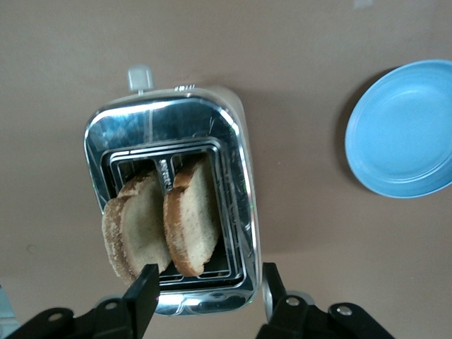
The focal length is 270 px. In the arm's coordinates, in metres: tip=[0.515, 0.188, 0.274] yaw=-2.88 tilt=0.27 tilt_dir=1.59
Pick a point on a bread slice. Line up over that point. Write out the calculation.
Bread slice: pixel (192, 224)
Where the gripper would land: (224, 199)
Gap right in the image: about -0.027 m
Gap up in the image: about -0.011 m
Image right, in the arm's axes = (cos(yaw), sin(yaw)) = (cos(-2.88), sin(-2.88)) = (-0.966, -0.259)
Image up, in the arm's axes = (-sin(yaw), cos(yaw)) = (0.259, -0.966)
Move = gap right * image right + gap up * image up = -0.027 * (-0.966, -0.259) + (-0.011) * (0.259, -0.966) = (0.023, 0.018) m
New position = tip + move = (0.515, 0.188) + (0.023, 0.018) = (0.538, 0.206) m
Distance to move = sqrt(0.023^2 + 0.018^2) = 0.029 m
Lined up before moving (within 0.02 m)? 0.029 >= 0.02, so no
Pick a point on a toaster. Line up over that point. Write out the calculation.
Toaster: pixel (148, 130)
Where the gripper would land: (224, 199)
Gap right in the image: about -0.066 m
Gap up in the image: about 0.068 m
Image right, in the arm's axes = (cos(yaw), sin(yaw)) = (cos(-2.88), sin(-2.88)) = (-0.966, -0.259)
Image up, in the arm's axes = (-sin(yaw), cos(yaw)) = (0.259, -0.966)
Move = gap right * image right + gap up * image up = -0.066 * (-0.966, -0.259) + 0.068 * (0.259, -0.966) = (0.081, -0.049) m
New position = tip + move = (0.515, 0.188) + (0.081, -0.049) = (0.596, 0.139) m
Distance to move = sqrt(0.081^2 + (-0.049)^2) = 0.095 m
Lined up before moving (within 0.02 m)? 0.095 >= 0.02, so no
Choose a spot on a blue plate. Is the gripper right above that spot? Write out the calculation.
Blue plate: pixel (399, 127)
Where the gripper would land: (224, 199)
Gap right in the image: about 0.246 m
Gap up in the image: about 0.036 m
Image right, in the arm's axes = (cos(yaw), sin(yaw)) = (cos(-2.88), sin(-2.88)) = (-0.966, -0.259)
Image up, in the arm's axes = (-sin(yaw), cos(yaw)) = (0.259, -0.966)
Move = gap right * image right + gap up * image up = 0.246 * (-0.966, -0.259) + 0.036 * (0.259, -0.966) = (-0.228, -0.098) m
New position = tip + move = (0.515, 0.188) + (-0.228, -0.098) = (0.287, 0.090) m
Distance to move = sqrt((-0.228)^2 + (-0.098)^2) = 0.248 m
Lined up (within 0.02 m)? 0.248 >= 0.02, so no
